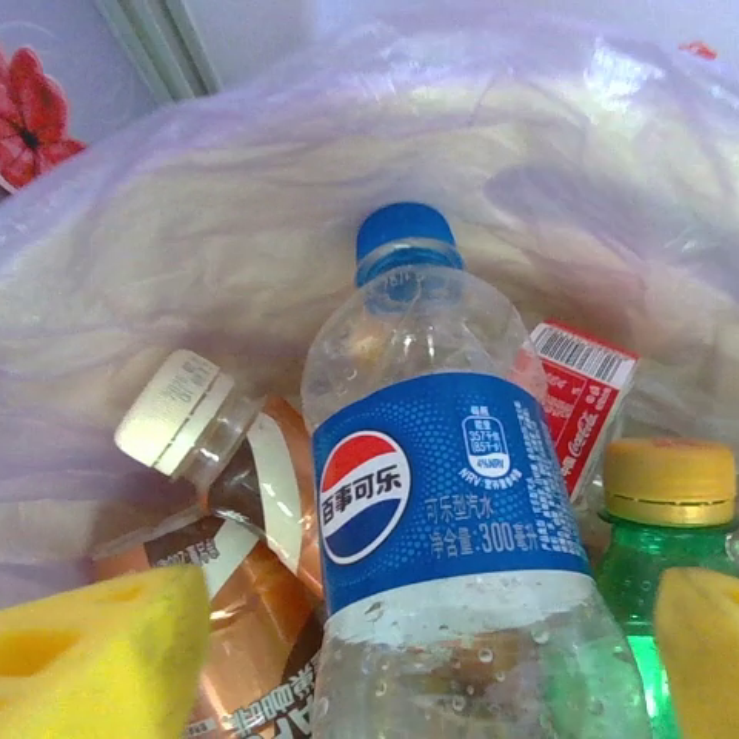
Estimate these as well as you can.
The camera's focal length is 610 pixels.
Side to side, the width of the yellow cap @ (659, 481) is about 0.8 in.
The vector from the blue cap @ (399, 222) to the yellow cap @ (659, 481) has a length of 3.5 in.
Taking its longest dimension, the yellow cap @ (659, 481) measures about 1.1 in.
